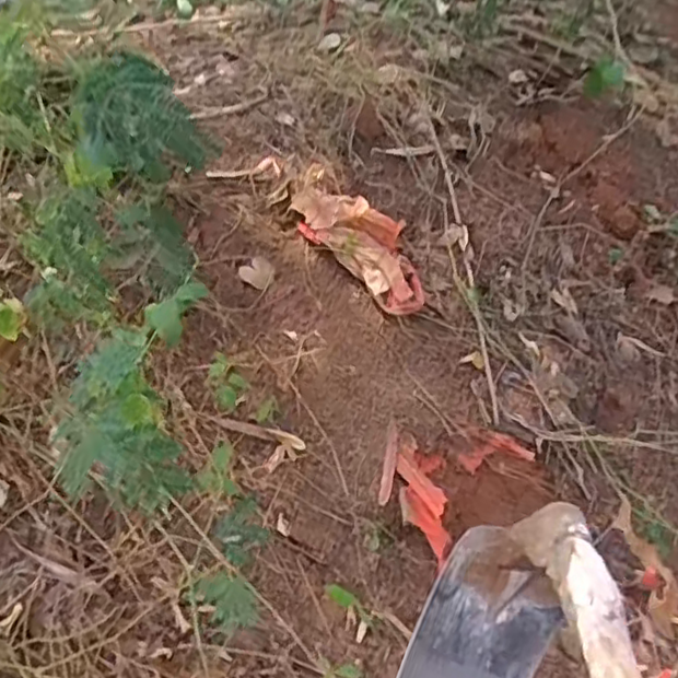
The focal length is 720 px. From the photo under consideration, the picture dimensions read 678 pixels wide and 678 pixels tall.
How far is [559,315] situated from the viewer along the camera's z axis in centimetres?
158.0

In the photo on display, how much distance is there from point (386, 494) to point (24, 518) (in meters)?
0.611

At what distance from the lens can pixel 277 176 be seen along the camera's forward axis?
169.0 cm

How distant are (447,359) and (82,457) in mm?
732

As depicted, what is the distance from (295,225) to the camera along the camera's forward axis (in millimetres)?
1580

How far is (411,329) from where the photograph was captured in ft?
4.871

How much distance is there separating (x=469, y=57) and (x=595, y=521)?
5.289 ft

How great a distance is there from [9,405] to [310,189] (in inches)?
32.19

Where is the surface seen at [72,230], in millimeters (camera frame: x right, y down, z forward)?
(-368, -150, 989)

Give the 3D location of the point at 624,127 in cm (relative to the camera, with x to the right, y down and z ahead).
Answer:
(83.0, -61.4, 207.9)

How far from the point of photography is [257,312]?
1442 mm

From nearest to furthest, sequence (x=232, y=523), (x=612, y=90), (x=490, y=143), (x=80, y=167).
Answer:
(x=80, y=167), (x=232, y=523), (x=490, y=143), (x=612, y=90)

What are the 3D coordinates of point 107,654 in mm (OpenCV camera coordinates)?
(-350, 478, 1085)

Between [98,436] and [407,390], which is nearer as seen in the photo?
[98,436]

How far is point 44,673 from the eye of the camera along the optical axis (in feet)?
3.464

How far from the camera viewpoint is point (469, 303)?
1.549 meters

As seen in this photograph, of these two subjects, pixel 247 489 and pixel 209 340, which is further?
pixel 209 340

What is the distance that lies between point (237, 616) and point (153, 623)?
12.9 centimetres

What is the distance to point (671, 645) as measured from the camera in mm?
1304

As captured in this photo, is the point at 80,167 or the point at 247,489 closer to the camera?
the point at 80,167

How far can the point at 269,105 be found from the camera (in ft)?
6.340

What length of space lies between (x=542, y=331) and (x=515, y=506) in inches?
15.45

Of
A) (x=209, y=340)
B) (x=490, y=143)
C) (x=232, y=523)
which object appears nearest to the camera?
(x=232, y=523)
